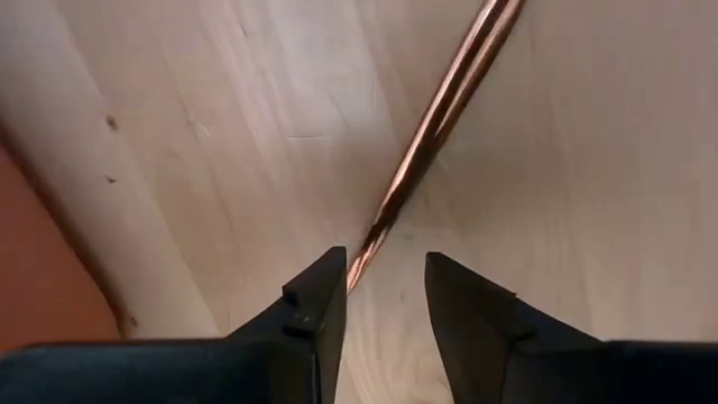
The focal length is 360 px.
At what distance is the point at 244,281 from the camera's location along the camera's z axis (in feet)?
0.502

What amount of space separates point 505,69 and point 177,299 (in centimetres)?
16.0

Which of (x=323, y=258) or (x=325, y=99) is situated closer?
(x=323, y=258)

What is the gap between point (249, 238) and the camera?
14.7 cm

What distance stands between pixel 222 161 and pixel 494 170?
100 mm

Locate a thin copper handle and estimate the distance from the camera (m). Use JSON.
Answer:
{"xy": [432, 139], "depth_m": 0.125}

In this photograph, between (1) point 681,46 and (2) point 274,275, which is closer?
(1) point 681,46

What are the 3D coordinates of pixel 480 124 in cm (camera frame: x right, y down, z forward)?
(4.0, -2.8, 12.3)

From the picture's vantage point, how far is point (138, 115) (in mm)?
136

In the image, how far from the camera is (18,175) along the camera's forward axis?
140 mm

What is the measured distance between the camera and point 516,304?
70 millimetres

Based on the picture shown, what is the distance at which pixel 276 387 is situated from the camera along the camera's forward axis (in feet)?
0.126

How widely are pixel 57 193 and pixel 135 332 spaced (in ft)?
0.231

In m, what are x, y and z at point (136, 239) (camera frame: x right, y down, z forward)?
(-0.096, 0.014, 0.153)

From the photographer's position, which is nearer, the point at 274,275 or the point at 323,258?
the point at 323,258

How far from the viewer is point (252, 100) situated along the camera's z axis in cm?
13.0

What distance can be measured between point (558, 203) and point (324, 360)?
10.2 cm

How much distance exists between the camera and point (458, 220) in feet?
0.440
